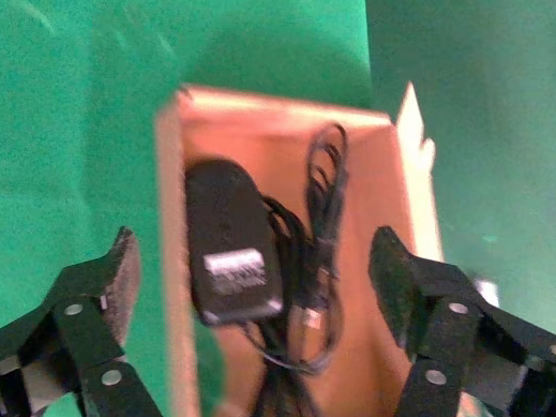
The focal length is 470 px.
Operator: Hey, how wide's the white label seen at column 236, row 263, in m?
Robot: 0.027 m
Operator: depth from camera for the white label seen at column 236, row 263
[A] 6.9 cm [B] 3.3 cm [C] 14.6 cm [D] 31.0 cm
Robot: [D] 31.0 cm
